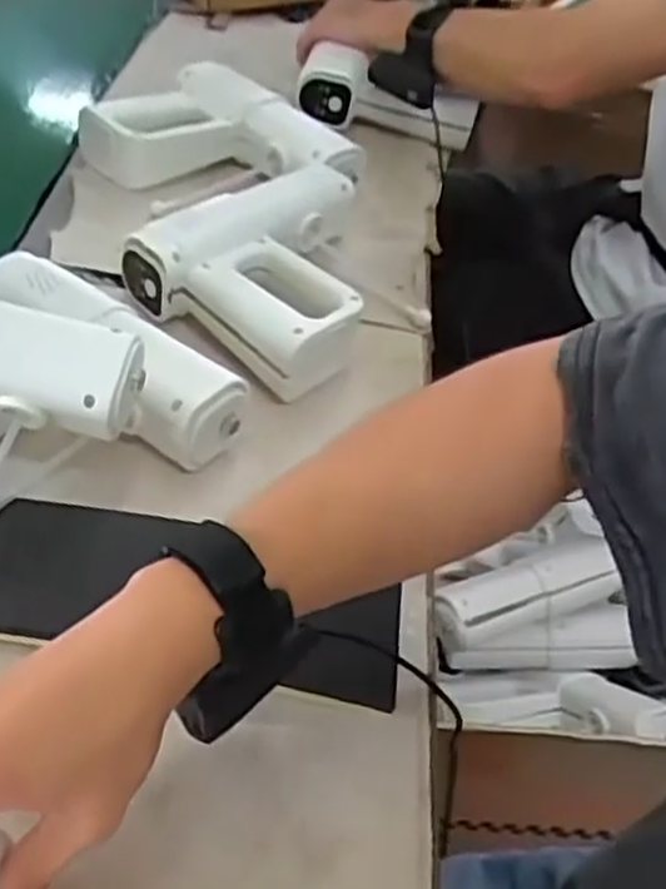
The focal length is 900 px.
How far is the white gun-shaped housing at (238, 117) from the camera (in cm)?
81.5
